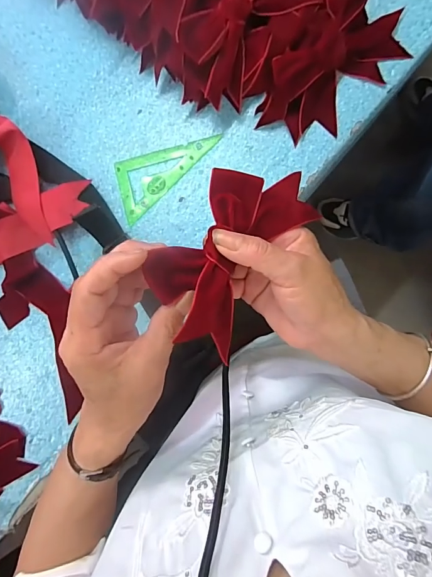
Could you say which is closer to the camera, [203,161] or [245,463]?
[245,463]

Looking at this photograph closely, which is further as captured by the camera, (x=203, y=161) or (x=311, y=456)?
(x=203, y=161)

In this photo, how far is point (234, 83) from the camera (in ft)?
1.13

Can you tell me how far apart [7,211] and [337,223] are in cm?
83.8

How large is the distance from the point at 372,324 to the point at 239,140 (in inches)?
8.59

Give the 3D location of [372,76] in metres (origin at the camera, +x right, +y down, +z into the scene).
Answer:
(0.149, -0.202, 0.355)

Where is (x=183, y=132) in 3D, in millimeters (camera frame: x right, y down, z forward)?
(-33, -157, 375)

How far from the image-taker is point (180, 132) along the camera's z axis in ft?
1.23

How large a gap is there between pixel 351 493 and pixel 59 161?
0.39 metres

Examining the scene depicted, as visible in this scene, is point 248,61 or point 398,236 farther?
point 398,236

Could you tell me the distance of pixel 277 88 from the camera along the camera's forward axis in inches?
13.35

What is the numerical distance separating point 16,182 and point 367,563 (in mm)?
414

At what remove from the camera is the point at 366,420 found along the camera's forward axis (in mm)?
241

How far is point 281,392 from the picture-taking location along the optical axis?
0.34 metres

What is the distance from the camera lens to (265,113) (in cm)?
35.5

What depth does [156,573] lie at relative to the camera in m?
0.22

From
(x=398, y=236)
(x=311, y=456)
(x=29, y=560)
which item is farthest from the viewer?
(x=398, y=236)

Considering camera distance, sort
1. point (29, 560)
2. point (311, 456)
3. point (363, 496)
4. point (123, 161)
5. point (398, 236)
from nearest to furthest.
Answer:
point (363, 496) < point (311, 456) < point (29, 560) < point (123, 161) < point (398, 236)

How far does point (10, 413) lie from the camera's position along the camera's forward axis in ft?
1.29

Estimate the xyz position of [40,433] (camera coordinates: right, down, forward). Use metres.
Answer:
(-0.187, 0.155, 0.397)

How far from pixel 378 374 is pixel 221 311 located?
5.24 inches

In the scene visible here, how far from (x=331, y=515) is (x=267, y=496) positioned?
3.9 cm

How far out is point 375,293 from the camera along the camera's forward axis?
105.2 cm
